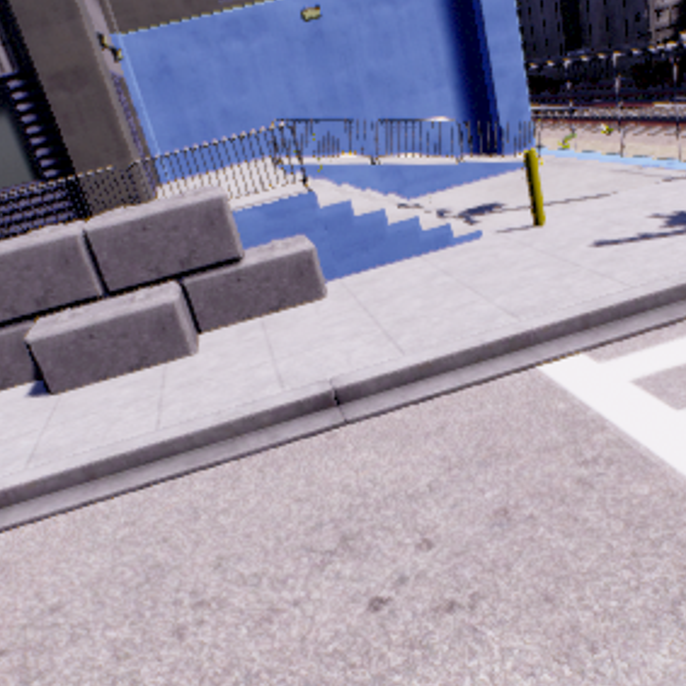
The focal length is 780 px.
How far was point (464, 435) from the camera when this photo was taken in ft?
22.7

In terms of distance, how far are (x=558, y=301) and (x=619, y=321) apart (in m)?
0.79

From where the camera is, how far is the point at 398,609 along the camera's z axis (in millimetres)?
4799

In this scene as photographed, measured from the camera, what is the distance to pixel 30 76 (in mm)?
12987

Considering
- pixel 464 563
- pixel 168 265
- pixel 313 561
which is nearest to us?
pixel 464 563

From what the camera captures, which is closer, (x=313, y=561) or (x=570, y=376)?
(x=313, y=561)

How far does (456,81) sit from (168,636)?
65.0 ft

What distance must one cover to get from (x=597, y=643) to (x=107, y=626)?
3.44 meters

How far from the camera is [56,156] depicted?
1331 cm

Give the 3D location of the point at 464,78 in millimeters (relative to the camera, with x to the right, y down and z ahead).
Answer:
(3440, -7090, 22280)

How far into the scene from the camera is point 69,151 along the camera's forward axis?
517 inches

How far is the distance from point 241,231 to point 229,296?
1.31 meters

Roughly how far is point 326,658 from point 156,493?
337cm

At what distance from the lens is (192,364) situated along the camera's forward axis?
33.6ft

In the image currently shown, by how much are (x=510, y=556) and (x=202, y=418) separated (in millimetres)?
4154

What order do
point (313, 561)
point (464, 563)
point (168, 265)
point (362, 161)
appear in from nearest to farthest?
point (464, 563)
point (313, 561)
point (168, 265)
point (362, 161)

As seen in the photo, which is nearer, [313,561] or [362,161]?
[313,561]

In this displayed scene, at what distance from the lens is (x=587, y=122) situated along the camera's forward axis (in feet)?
77.0

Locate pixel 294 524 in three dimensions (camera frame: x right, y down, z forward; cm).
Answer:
(-38, 150, 619)

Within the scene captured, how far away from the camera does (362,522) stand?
5.95m

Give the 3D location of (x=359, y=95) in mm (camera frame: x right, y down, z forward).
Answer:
(570, -6456, 21934)

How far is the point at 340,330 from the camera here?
395 inches

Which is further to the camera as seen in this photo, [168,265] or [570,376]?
[168,265]
